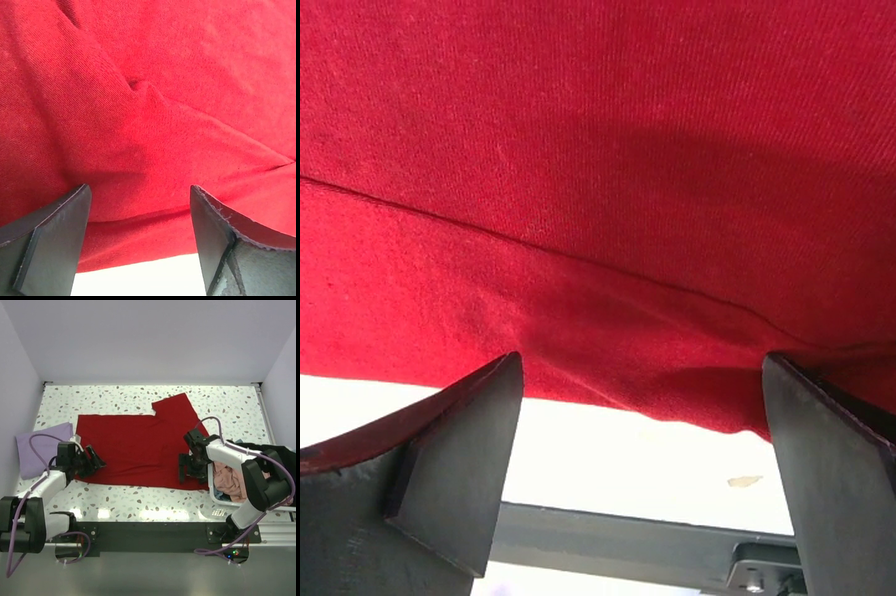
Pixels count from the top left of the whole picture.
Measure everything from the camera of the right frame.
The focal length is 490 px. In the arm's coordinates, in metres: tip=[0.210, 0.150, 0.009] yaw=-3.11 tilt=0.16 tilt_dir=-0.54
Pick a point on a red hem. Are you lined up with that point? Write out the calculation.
Red hem: pixel (636, 360)
Going straight down, the gripper lands at: (641, 364)
Gap right in the picture ≈ -0.002 m
Gap up in the picture ≈ 0.003 m
Picture right, in the arm's axes = (cos(yaw), sin(yaw)) = (cos(-3.11), sin(-3.11)) = (-1.000, -0.032)
Picture up, in the arm's axes = (-sin(yaw), cos(yaw)) = (0.032, -1.000)
Move = gap right × picture right + gap up × picture up = -0.002 × (-1.000, -0.032) + 0.003 × (0.032, -1.000) = (0.002, -0.003) m
Goal = tip + move = (0.210, 0.150) + (0.002, -0.003) = (0.212, 0.147) m
Distance to move = √(0.002² + (-0.003)²) = 0.004 m
Lined up (within 0.02 m)? 0.004 < 0.02, so yes
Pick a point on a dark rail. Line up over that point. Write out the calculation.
Dark rail: pixel (611, 534)
Going straight down, the gripper lands at: (641, 364)
Gap right in the picture ≈ -0.020 m
Gap up in the picture ≈ -0.181 m
Picture right, in the arm's axes = (cos(yaw), sin(yaw)) = (cos(-3.11), sin(-3.11)) = (-1.000, -0.032)
Picture up, in the arm's axes = (-sin(yaw), cos(yaw)) = (0.032, -1.000)
Move = gap right × picture right + gap up × picture up = -0.020 × (-1.000, -0.032) + (-0.181) × (0.032, -1.000) = (0.014, 0.182) m
Goal = tip + move = (0.210, 0.150) + (0.014, 0.182) = (0.224, 0.332) m
Distance to move = √(0.014² + 0.182²) = 0.183 m
Already lined up (within 0.02 m)? 0.183 ≥ 0.02, so no
